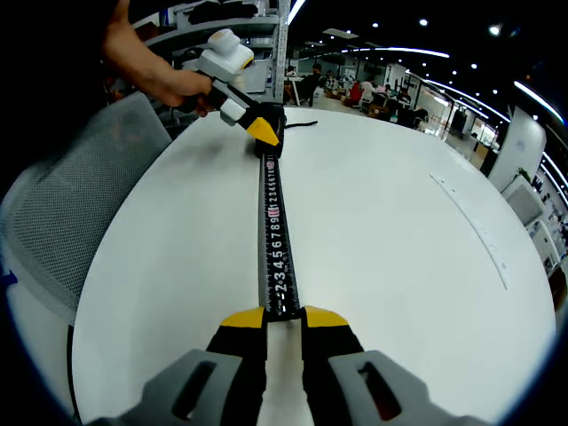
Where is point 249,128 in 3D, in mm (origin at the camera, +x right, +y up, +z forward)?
(-53, 130, 245)

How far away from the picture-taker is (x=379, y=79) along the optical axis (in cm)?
394.1

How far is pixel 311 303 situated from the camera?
0.141 m

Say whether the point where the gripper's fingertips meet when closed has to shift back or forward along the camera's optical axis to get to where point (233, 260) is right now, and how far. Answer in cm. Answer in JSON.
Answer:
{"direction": "forward", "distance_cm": 3.8}

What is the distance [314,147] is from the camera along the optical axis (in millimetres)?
341

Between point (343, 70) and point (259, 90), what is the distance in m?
4.969

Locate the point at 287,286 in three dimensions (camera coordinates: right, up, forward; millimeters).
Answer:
(0, -49, 130)

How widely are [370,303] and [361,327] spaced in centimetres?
2.3

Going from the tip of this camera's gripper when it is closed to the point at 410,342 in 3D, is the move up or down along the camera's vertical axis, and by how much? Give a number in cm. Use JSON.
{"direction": "down", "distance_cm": 4.6}

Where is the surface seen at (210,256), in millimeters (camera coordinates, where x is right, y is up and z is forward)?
(-71, -36, 163)

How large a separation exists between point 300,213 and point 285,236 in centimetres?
4.9

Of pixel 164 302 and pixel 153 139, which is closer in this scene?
pixel 164 302

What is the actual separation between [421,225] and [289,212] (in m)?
0.183

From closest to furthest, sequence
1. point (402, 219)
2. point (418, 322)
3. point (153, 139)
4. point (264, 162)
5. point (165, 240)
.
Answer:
point (418, 322) < point (165, 240) < point (402, 219) < point (264, 162) < point (153, 139)

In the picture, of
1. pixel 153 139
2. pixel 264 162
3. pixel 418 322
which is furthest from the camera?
pixel 153 139

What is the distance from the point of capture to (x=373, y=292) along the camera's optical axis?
14.7cm

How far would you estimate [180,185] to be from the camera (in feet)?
0.777

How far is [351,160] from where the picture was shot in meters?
0.318

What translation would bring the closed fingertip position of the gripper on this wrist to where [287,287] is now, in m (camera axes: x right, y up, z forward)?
(-0.004, 0.013, 0.004)

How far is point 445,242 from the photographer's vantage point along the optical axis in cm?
19.2

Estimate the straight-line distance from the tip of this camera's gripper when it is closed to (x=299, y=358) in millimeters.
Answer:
43

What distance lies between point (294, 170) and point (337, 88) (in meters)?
5.624

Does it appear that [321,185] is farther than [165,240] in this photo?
Yes

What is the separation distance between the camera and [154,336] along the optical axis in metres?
0.102

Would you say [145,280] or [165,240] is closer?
[145,280]

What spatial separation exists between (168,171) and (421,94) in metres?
6.119

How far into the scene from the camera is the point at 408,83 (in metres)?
3.389
